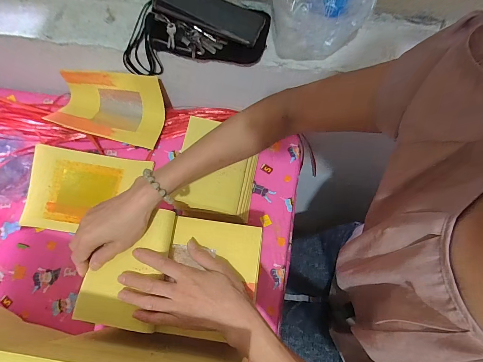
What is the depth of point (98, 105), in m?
0.533
